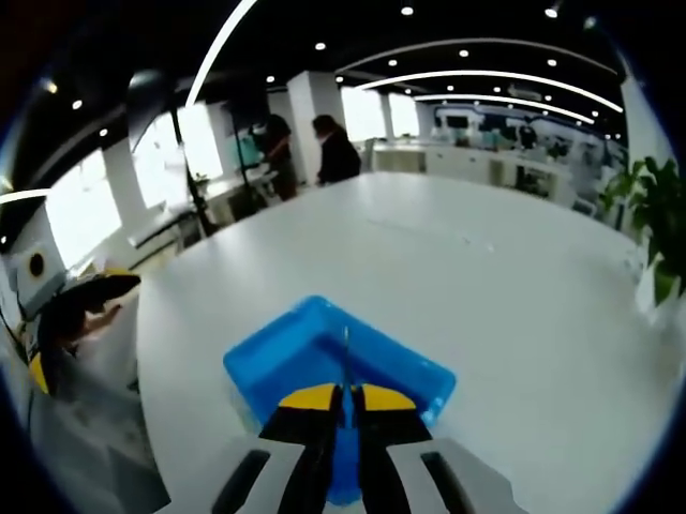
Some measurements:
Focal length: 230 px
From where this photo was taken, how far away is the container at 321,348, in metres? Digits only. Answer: 0.243
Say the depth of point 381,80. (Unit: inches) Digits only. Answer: 133.7
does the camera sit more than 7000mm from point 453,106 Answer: No.
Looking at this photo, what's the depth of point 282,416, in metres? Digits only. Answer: 0.072
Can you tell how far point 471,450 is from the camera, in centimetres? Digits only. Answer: 12.4
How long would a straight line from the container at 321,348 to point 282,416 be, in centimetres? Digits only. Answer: 17.4
